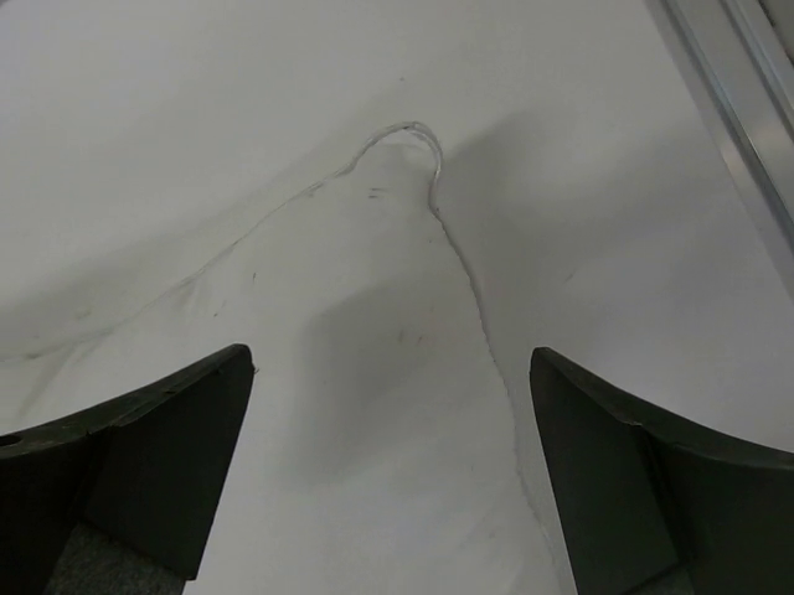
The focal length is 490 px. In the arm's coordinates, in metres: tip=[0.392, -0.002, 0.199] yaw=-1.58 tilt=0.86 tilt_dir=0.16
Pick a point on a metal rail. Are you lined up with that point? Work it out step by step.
Metal rail: pixel (731, 74)
Going straight down, the gripper lands at: (450, 316)
Offset right in the image ≈ 0.170 m
Offset up in the image ≈ 0.150 m
Image right, in the arm's axes = (cos(yaw), sin(yaw)) = (cos(-1.58), sin(-1.58)) = (-0.009, -1.000)
Image up, in the arm's axes = (-sin(yaw), cos(yaw)) = (1.000, -0.009)
Move = offset right · image right + offset up · image up = 0.170 · (-0.009, -1.000) + 0.150 · (1.000, -0.009) = (0.148, -0.171) m
Target = tip + move = (0.392, -0.002) + (0.148, -0.171) = (0.540, -0.173) m
Length of the move = √(0.148² + (-0.171)²) = 0.226 m
Lined up (within 0.02 m)? 0.226 ≥ 0.02, so no
